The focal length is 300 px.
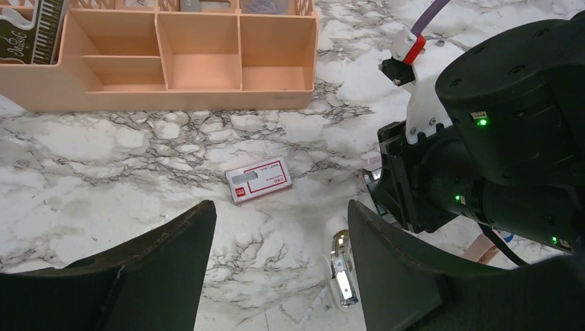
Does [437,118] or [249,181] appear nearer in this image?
[437,118]

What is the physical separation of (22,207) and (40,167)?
4.4 centimetres

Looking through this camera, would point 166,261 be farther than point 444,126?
No

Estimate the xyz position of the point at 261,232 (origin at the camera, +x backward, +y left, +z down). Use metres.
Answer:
(-0.332, 0.038, 0.071)

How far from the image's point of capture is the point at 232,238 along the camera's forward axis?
12.86 inches

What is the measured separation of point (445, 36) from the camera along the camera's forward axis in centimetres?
44.7

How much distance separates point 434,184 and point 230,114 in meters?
0.25

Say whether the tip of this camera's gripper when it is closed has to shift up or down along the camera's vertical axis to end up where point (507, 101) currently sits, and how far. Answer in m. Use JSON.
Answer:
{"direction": "up", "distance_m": 0.048}

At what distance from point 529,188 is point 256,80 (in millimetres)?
310

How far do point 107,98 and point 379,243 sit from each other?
1.115 feet

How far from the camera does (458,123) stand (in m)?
0.15

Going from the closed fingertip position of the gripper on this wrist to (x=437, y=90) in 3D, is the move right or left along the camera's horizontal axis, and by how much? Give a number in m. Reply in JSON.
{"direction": "right", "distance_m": 0.082}

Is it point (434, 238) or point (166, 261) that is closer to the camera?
point (166, 261)

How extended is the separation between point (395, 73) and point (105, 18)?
0.28m

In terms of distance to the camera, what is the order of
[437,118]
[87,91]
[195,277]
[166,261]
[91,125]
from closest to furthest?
[166,261]
[195,277]
[437,118]
[87,91]
[91,125]

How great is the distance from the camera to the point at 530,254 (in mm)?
367

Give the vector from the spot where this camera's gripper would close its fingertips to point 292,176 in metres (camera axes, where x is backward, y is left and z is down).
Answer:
(-0.206, -0.004, -0.010)

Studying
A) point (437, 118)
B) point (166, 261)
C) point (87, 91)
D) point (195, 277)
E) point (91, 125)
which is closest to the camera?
point (166, 261)

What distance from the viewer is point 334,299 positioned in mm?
323

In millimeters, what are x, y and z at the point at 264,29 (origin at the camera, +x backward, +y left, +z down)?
(-323, 33, -152)

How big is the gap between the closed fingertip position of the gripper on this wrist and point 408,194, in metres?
0.14

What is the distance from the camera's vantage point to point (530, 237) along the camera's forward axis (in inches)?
6.70

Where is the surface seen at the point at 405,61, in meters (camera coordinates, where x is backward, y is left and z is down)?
(-0.217, -0.080, -0.079)

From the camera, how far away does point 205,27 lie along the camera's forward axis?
12.41 inches

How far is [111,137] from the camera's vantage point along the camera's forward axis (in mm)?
339

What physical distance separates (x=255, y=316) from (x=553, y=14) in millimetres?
651

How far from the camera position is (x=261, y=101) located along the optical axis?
35.5 cm
